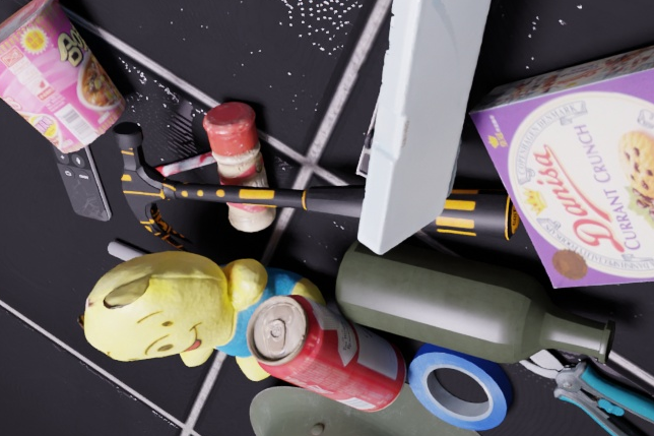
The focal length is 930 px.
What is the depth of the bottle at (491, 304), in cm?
71.2
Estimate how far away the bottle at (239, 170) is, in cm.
76.3
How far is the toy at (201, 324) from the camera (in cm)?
80.7
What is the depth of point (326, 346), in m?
0.744
